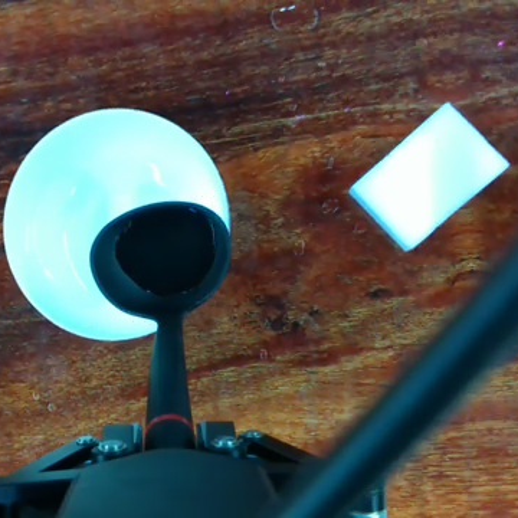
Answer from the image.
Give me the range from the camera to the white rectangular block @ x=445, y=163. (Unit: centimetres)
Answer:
52.1 centimetres.
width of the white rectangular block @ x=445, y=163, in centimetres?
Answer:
7.0 centimetres.
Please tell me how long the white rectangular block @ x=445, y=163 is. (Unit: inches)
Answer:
4.1 inches.
